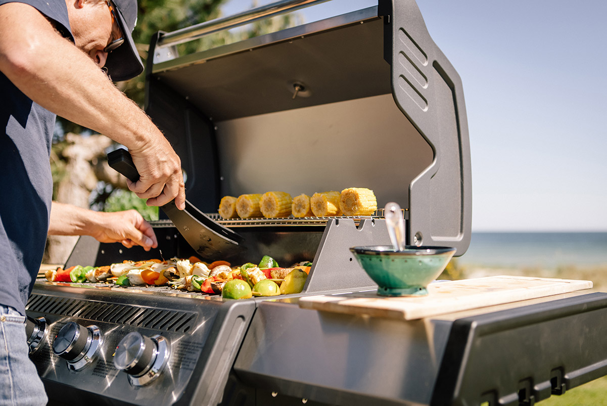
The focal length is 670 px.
Prompt: What's the span of the wooden cutting board along its longest direction in centimetres?
Response: 43cm.

Prompt: Quick one: the grill cooking grate at x=281, y=220 or the green ceramic bowl at x=403, y=267, which is farther out from the camera?
Response: The grill cooking grate.

Prompt: Tell me the distance from the viewpoint to the metal spoon in bowl at x=395, y=225. Use centimetres.
Response: 95cm.

